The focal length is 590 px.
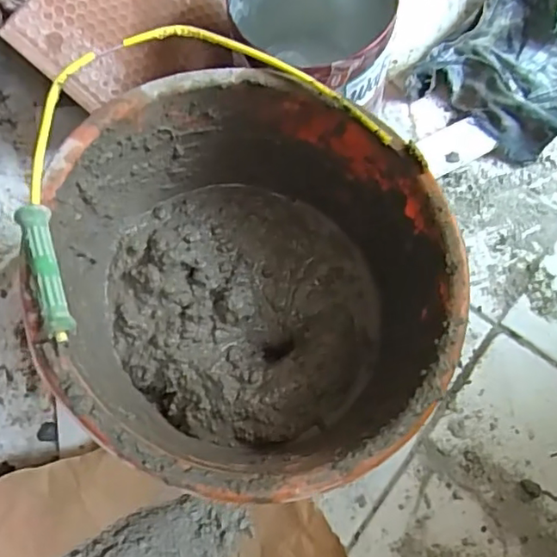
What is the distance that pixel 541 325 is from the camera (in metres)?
0.567

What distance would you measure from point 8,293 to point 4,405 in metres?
0.105

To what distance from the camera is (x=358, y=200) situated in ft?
1.499

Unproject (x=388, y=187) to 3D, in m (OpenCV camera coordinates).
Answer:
(0.080, -0.066, 0.426)

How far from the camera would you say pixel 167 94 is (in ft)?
1.360

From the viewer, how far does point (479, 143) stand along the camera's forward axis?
2.018 feet

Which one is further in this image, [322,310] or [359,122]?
[322,310]

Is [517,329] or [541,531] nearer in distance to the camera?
[541,531]

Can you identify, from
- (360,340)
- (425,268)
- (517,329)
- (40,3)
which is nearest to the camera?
(425,268)

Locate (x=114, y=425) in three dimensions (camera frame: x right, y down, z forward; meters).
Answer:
(-0.090, 0.081, 0.327)

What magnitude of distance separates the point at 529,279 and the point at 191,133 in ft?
1.189

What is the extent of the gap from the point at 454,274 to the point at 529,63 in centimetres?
42.3

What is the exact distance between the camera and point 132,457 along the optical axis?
1.060 ft

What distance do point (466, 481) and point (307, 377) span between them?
0.618ft

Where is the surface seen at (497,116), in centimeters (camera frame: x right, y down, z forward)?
(23.3, -17.2, 62.0)

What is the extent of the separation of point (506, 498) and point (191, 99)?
0.422 meters

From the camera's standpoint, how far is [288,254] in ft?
1.605

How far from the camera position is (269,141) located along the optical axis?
0.457 metres

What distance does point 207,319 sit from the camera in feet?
1.497

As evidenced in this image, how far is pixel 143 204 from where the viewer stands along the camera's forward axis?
0.475 meters

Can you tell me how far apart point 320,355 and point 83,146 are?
0.745ft

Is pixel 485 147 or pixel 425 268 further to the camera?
pixel 485 147

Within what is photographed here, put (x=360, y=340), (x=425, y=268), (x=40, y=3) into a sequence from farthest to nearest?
(x=40, y=3) → (x=360, y=340) → (x=425, y=268)
